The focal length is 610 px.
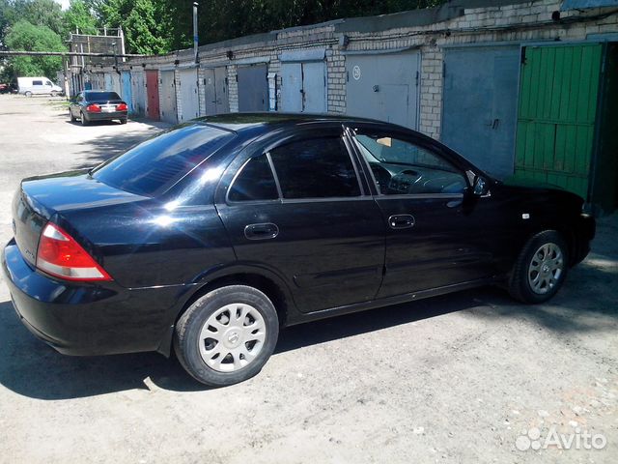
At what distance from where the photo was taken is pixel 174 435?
328 centimetres

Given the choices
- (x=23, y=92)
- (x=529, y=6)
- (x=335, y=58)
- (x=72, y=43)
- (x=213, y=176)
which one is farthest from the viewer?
(x=23, y=92)

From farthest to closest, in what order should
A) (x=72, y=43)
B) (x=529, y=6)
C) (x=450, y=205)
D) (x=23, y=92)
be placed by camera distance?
(x=23, y=92)
(x=72, y=43)
(x=529, y=6)
(x=450, y=205)

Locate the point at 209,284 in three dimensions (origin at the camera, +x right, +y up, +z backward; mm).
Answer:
(-597, -315, -3656)

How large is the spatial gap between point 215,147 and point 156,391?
155 cm

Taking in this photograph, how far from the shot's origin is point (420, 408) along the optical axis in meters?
3.56

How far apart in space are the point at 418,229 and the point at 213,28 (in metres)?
23.8

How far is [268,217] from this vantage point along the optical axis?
3.77 meters

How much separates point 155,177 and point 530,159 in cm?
674

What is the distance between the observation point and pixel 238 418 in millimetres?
3453

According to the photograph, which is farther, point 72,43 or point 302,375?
point 72,43

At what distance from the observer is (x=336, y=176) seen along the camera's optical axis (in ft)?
13.6

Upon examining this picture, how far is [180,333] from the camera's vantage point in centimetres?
358

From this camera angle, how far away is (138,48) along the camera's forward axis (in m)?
41.8

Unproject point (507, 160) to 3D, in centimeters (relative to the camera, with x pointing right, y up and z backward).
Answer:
(305, 109, -941)

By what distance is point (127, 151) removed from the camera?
15.1ft

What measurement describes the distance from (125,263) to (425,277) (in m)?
2.19

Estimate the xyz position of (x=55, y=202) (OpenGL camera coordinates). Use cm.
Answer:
(-151, 18, -365)

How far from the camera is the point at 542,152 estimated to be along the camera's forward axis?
884 cm

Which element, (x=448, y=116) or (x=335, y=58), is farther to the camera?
(x=335, y=58)

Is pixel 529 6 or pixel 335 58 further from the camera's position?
pixel 335 58

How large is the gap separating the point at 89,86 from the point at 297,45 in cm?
3752

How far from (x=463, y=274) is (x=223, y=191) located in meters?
2.07
